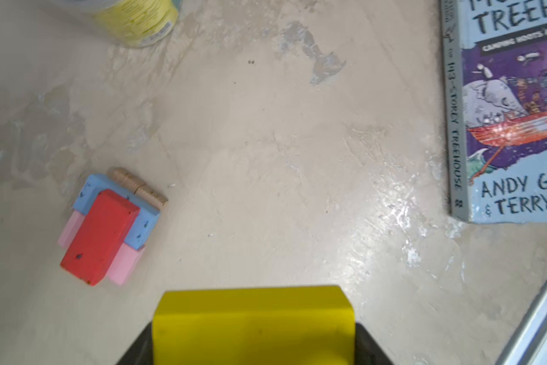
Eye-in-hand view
<question>If the pink block seen at (127,257) were knocked directly away from the yellow block seen at (250,348), would it slide toward the left or right edge of the picture?</question>
<answer>Left</answer>
<question>If a flash went off at the camera, which object would its light reach last, the red block seen at (107,223) or the yellow block seen at (250,348)?</question>
<answer>The red block</answer>
<question>In a horizontally mirrored copy of this shot, the yellow block seen at (250,348) sits on which side of the red block seen at (107,223), left or right?</question>
<answer>Left</answer>
<question>A robot must accept the correct claim about distance to the camera. Which does it accept: the yellow block seen at (250,348) is nearer or the red block seen at (107,223) is nearer?</question>
<answer>The yellow block is nearer</answer>
